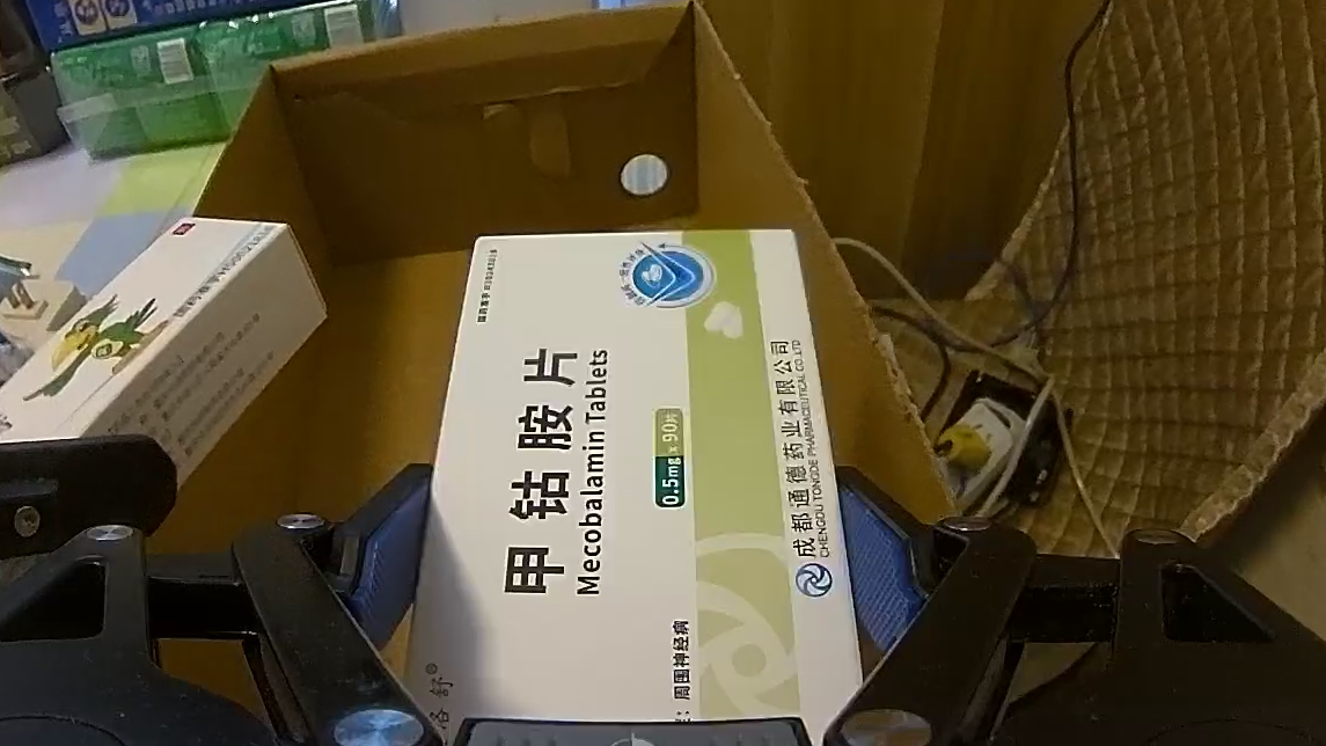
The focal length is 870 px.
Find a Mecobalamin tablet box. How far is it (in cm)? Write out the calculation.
Location: (636, 456)
Opposite edges: (432, 483), (834, 471)
Size in pixels = √((834 - 432)² + (483 - 471)²) = 402 px
True size ≈ 6.2 cm
Depth = focal length × true size / size in pixels = 870 × 6.2 / 402 = 13.4 cm
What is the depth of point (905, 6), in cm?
77.3
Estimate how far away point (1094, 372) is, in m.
0.73
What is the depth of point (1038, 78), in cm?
83.9
